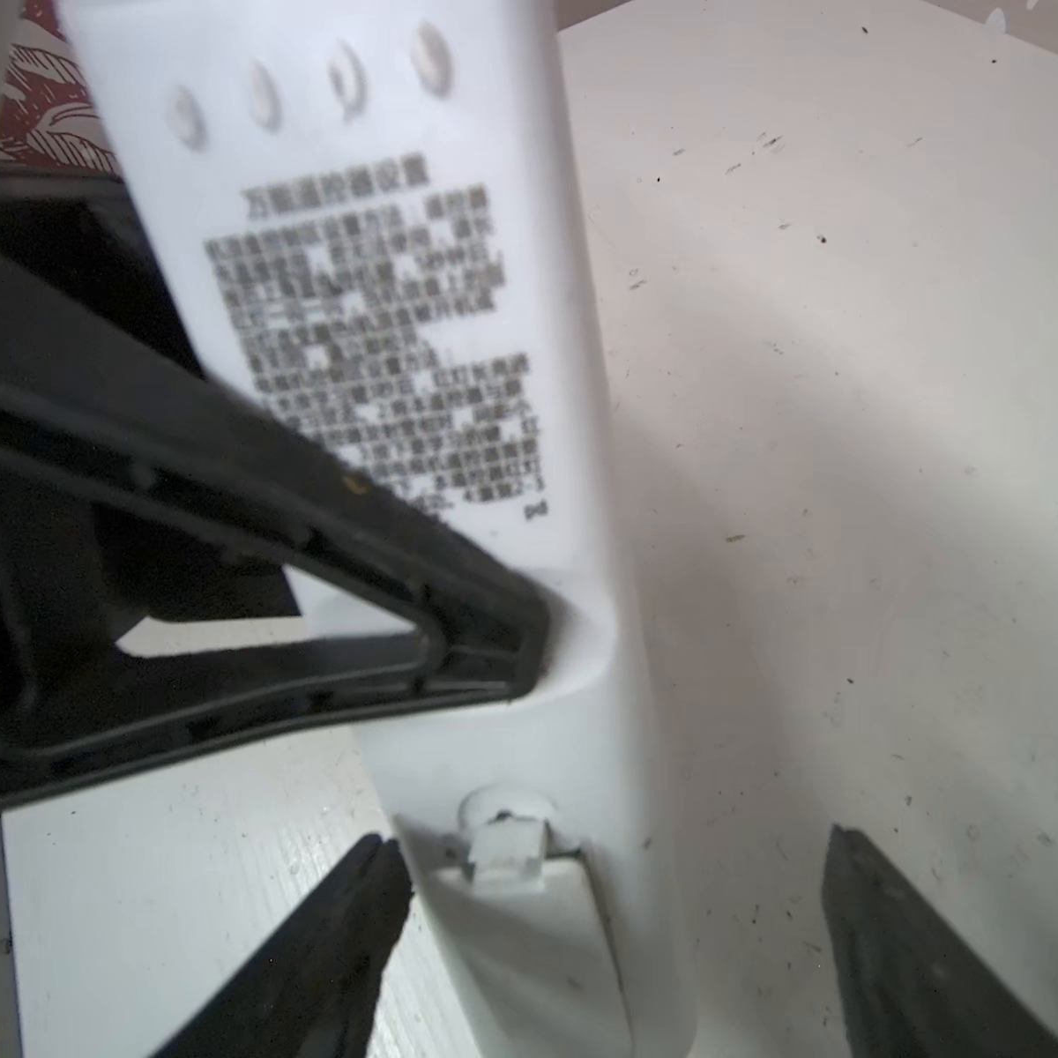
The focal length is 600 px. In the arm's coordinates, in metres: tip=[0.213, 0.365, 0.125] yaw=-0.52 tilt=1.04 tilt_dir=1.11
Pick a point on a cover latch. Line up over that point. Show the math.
Cover latch: at (510, 843)
Where the gripper would land: (606, 859)
Gap right in the image ≈ -0.015 m
Gap up in the image ≈ 0.002 m
Image right, in the arm's axes = (cos(yaw), sin(yaw)) = (cos(-0.52), sin(-0.52)) = (0.868, -0.497)
Image up, in the arm's axes = (-sin(yaw), cos(yaw)) = (0.497, 0.868)
Move = gap right × image right + gap up × image up = -0.015 × (0.868, -0.497) + 0.002 × (0.497, 0.868) = (-0.012, 0.009) m
Goal = tip + move = (0.213, 0.365) + (-0.012, 0.009) = (0.201, 0.374) m
Length of the move = √((-0.012)² + 0.009²) = 0.015 m
Lined up already (within 0.02 m)? 0.015 < 0.02, so yes
